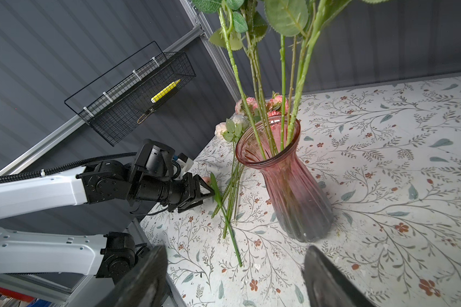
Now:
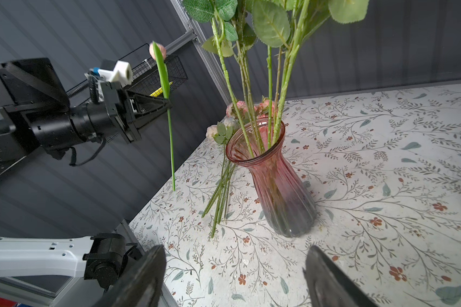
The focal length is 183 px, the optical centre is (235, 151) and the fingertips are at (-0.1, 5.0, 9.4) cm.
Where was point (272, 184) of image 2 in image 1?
[285, 186]
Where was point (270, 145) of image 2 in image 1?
[283, 145]
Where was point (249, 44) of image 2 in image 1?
[260, 35]
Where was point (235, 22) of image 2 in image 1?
[244, 12]
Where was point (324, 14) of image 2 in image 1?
out of view
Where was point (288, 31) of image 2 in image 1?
[306, 16]
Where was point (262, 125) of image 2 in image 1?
[274, 123]
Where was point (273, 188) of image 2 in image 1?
[287, 191]
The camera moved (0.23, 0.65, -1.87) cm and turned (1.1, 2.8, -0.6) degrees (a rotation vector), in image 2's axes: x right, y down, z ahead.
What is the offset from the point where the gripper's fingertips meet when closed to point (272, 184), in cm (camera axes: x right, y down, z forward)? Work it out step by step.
Match in image 1: (285, 186)
Lens distortion: small
Without the rotation = (285, 186) rotated by (-1.1, -2.8, 0.6) degrees = (275, 190)
Parallax in y = 190 - 184 = 6 px, too small to triangulate
Estimated depth ≈ 29.5 cm
Right of the camera ≈ 5.9 cm
Down from the camera ≈ 4.9 cm
From the fingertips = (right, down, depth) - fingertips = (5.9, 4.9, 29.5) - (-0.1, 5.0, 9.4) = (6.0, -0.1, 20.1) cm
Between the fingers? no
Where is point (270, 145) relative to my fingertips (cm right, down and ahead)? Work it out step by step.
Match in image 1: (283, 145)
Lens distortion: small
Without the rotation = (283, 145) rotated by (-1.1, -2.8, 0.6) degrees = (274, 149)
Parallax in x = 274 - 270 = 4 px, too small to triangulate
Estimated depth ≈ 29.6 cm
Right of the camera = (x - centre x) * depth / focal length = (270 - 235) * 29.6 / 183 = 5.7 cm
Down from the camera = (y - centre y) * depth / focal length = (145 - 151) * 29.6 / 183 = -1.0 cm
From the fingertips = (right, down, depth) - fingertips = (5.7, -1.0, 29.6) - (-0.1, 5.0, 9.4) = (5.8, -6.0, 20.2) cm
Between the fingers? no
